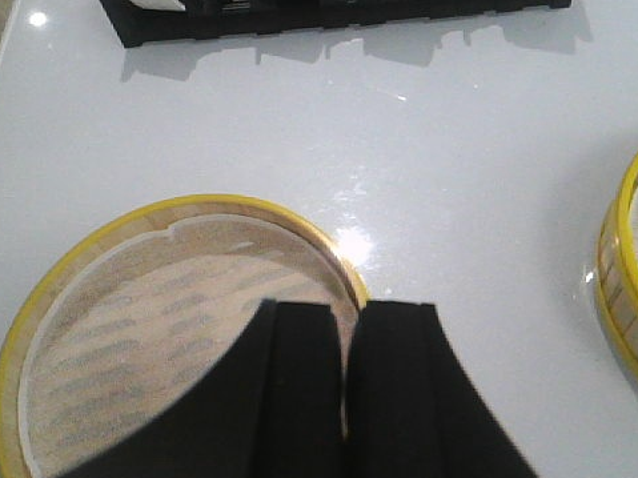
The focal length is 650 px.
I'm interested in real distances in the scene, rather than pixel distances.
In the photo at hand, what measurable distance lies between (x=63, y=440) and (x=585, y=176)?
1.276 feet

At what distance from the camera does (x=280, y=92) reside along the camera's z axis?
1.811ft

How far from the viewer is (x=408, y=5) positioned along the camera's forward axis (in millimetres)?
560

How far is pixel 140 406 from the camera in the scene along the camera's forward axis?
40.9 cm

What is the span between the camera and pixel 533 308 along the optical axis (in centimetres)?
42.7

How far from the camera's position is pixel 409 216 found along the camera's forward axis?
476 millimetres

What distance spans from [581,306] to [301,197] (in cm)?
21.2

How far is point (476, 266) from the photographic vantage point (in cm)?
44.8

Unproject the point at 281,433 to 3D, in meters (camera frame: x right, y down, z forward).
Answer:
(-0.005, 0.024, 0.083)

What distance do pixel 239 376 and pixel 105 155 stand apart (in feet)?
1.60

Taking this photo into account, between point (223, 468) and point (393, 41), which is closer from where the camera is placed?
point (223, 468)

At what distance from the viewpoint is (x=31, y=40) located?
62.4cm

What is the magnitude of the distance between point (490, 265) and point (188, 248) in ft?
0.69

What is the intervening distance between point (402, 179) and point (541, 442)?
8.13 inches

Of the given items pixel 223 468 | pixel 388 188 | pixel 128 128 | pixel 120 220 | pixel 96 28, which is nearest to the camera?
pixel 223 468

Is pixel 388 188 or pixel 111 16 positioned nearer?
pixel 388 188

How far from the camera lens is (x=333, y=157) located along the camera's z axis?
0.51 meters

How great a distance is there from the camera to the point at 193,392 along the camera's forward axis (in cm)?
8.7

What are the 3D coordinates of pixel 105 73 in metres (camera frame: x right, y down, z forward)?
(-0.191, -0.148, 0.589)

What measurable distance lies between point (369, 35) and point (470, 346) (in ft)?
0.97

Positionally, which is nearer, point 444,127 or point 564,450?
point 564,450

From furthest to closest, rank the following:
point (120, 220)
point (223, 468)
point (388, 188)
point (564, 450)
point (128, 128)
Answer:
point (128, 128)
point (388, 188)
point (120, 220)
point (564, 450)
point (223, 468)

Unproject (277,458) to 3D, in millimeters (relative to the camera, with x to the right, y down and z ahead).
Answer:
(-5, 26, 79)
